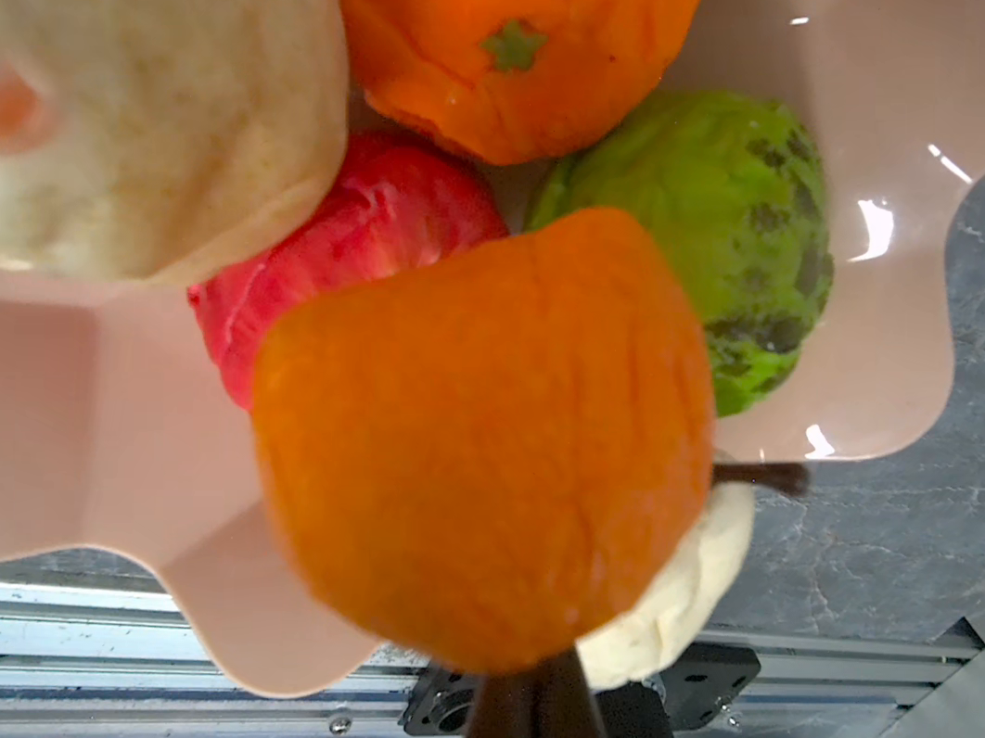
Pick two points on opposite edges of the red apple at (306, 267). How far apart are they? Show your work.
Physical size ~ 5.4 cm
Opposite edges: (204, 337), (460, 164)
Size in pixels = sqrt((460 - 204)**2 + (337 - 164)**2) = 309 px
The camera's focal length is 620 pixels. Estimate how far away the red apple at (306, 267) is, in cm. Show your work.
Depth = focal length * physical size / size in pixels = 620 * 5.4 / 309 = 10.8 cm
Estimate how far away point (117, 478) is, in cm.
14.3
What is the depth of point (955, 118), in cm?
13.9
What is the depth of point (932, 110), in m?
0.14
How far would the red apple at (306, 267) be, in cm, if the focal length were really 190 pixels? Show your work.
Depth = focal length * physical size / size in pixels = 190 * 5.4 / 309 = 3.3 cm
